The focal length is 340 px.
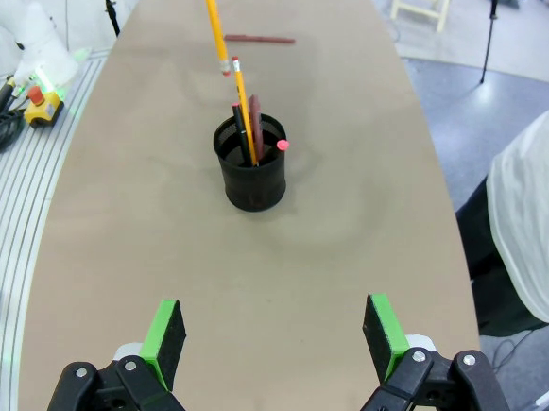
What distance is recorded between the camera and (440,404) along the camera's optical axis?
85 millimetres

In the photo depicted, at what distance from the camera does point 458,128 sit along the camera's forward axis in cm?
176.0

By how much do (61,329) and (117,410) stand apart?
0.369 metres

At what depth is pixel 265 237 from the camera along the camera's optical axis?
0.429m

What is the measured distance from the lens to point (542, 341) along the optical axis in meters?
1.047

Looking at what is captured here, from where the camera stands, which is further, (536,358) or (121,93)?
(536,358)

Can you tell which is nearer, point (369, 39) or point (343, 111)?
point (343, 111)

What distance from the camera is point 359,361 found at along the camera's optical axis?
13.90 inches

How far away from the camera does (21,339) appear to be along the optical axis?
1.556ft

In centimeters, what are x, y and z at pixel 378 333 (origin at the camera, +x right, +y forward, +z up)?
(3.6, 10.8, -4.3)

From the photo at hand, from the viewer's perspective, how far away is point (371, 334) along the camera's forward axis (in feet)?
0.381

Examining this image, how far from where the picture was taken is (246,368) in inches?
13.87

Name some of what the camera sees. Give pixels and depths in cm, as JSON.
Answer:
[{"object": "holder", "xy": [250, 164], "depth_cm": 39.7}]

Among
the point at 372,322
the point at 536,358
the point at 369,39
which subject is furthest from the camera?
the point at 536,358

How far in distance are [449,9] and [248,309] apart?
3218 millimetres

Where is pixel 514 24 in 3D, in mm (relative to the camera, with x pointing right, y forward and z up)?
(2372, 2446, 1793)

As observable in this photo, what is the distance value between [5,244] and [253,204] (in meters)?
0.566

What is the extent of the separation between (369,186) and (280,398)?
11.69 inches
